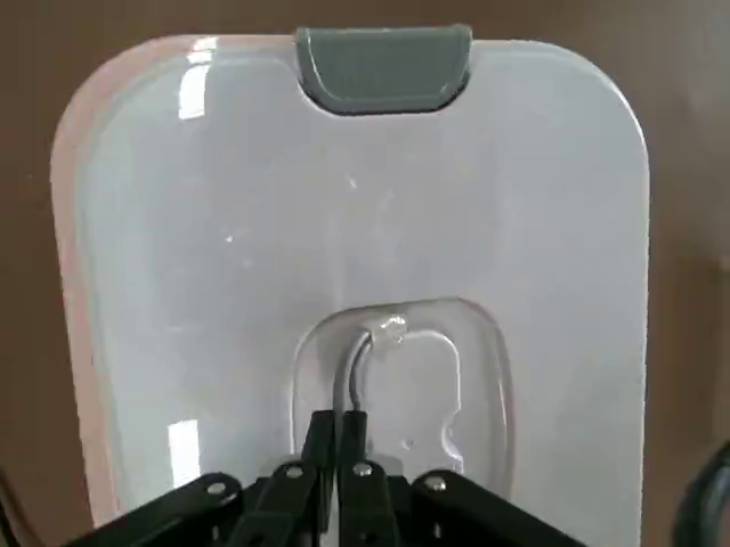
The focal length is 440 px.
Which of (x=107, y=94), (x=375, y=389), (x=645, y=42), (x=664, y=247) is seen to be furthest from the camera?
(x=664, y=247)

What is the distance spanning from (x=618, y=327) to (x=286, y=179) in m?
0.167

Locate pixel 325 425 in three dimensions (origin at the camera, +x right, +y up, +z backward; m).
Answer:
(-0.013, -0.046, -0.135)

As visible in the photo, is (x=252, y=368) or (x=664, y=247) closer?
(x=252, y=368)

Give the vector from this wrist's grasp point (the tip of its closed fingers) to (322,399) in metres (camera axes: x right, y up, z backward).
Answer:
(-0.010, 0.002, -0.031)

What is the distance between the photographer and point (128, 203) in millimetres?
159

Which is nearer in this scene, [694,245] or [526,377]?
[526,377]

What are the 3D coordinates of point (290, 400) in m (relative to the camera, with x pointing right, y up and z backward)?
(-0.032, -0.052, -0.184)

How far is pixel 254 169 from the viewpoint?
0.169 metres

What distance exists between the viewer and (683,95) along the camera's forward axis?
35.6cm

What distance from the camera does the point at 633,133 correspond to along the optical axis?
19.8cm

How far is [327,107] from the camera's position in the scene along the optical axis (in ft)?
0.551

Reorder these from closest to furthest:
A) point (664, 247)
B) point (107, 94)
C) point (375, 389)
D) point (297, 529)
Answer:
point (297, 529) < point (107, 94) < point (375, 389) < point (664, 247)

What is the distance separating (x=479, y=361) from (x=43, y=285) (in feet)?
0.966

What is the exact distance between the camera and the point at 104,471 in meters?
0.171

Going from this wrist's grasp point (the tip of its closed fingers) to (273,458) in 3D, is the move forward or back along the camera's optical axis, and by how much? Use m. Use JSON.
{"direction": "forward", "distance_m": 0.028}

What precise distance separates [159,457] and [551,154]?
0.205m

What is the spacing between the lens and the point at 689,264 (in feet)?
1.236

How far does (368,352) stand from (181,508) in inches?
4.04

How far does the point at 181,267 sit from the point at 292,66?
0.285 feet

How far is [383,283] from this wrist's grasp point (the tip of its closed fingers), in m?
0.061

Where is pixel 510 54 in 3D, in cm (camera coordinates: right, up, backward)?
(6.0, 9.3, -18.4)

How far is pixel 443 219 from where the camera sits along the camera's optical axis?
0.610 feet

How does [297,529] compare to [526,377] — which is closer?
[297,529]

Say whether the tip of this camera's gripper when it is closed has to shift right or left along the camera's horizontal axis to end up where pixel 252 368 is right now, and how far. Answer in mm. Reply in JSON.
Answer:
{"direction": "left", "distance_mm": 37}

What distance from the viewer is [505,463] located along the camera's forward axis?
0.675 ft

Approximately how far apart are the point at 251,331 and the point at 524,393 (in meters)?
0.126
